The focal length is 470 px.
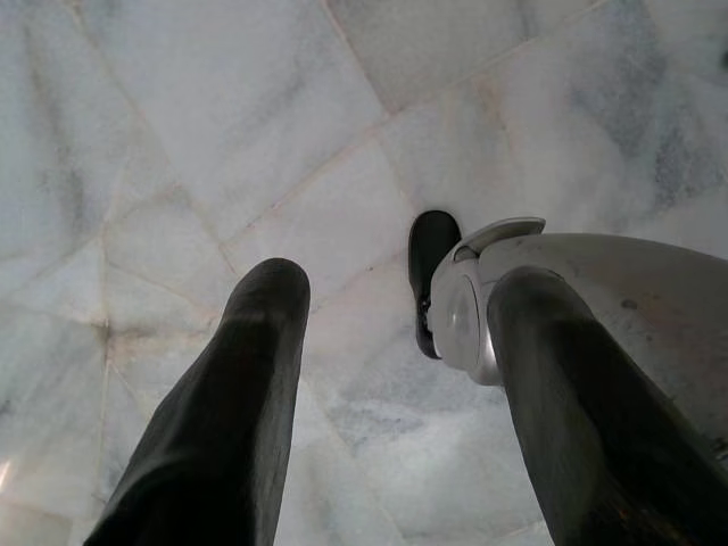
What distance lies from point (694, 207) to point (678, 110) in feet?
0.407

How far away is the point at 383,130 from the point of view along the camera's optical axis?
60.1cm

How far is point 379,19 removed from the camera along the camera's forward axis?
585 mm

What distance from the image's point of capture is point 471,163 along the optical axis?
59.8cm

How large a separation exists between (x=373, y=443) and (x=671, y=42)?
0.649 meters

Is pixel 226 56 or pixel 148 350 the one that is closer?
pixel 226 56

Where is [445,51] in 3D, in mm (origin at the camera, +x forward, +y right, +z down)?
(584, 100, -279)

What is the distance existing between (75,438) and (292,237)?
0.460 metres

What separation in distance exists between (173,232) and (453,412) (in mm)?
462

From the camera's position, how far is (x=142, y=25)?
60.9cm

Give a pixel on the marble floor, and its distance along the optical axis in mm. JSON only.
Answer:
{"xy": [172, 137], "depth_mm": 625}

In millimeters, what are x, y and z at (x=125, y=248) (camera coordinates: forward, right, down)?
(651, -340, -33)

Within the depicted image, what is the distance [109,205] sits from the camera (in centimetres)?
64.5

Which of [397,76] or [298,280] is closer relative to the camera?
[298,280]

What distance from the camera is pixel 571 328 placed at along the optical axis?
0.247 feet

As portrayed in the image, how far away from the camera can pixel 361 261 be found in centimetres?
62.5

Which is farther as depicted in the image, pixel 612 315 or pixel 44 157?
pixel 44 157

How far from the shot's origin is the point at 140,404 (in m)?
0.679
